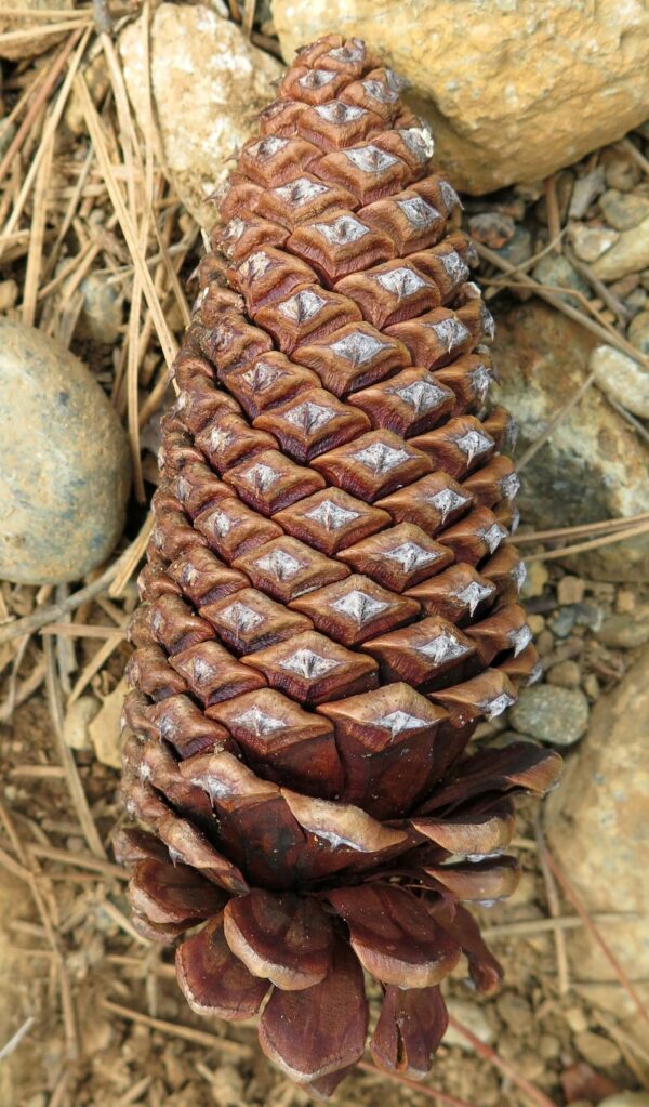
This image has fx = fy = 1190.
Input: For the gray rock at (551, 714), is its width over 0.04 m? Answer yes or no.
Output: no
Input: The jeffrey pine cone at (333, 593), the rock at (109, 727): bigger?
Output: the jeffrey pine cone
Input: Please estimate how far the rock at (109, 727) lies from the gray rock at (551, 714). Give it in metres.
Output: 0.090 m
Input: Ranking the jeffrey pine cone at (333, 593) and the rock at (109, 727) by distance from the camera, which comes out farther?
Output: the rock
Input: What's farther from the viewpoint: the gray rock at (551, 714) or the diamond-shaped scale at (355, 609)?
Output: the gray rock
